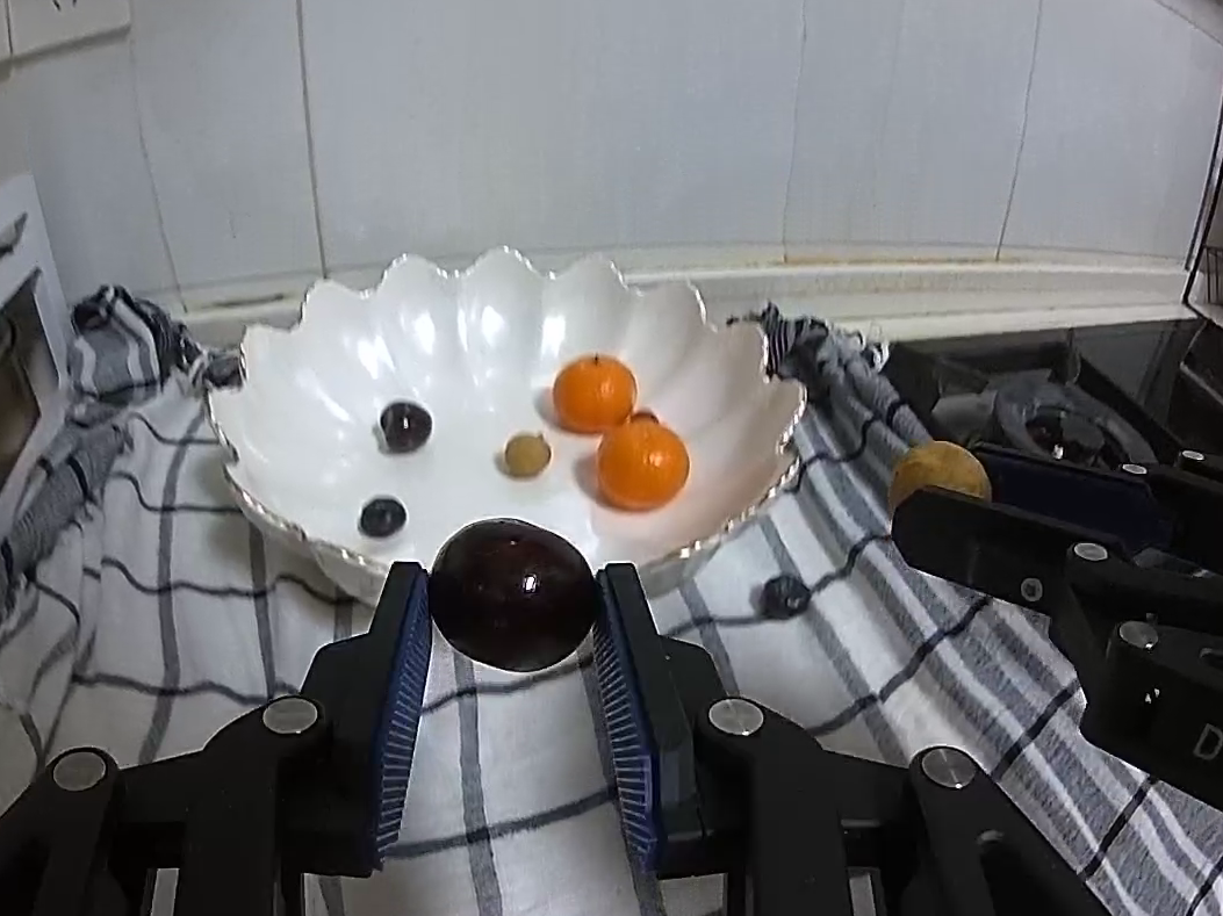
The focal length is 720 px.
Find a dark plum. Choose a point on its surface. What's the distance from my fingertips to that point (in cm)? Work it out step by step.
Where the fingertips would meet: at (510, 586), depth ≈ 13.1 cm
Dark plum: at (515, 594), depth ≈ 11.1 cm
Forward = object depth - fingertip depth = 11.1 - 13.1 = -2.0 cm
Right of the fingertips ≈ 0.1 cm
Down from the fingertips ≈ -0.4 cm
Straight-line distance = √(forward² + right² + down²) = √((-2.0)² + 0.1² + (-0.4)²) = 2.0 cm
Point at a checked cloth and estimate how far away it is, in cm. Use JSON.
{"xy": [172, 658], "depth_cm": 27.2}
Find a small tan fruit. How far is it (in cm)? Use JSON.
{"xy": [526, 455], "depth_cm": 35.9}
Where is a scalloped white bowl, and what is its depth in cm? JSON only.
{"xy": [335, 354], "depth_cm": 40.1}
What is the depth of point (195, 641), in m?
0.281
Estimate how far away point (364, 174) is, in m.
0.434
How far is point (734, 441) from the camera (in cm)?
35.3
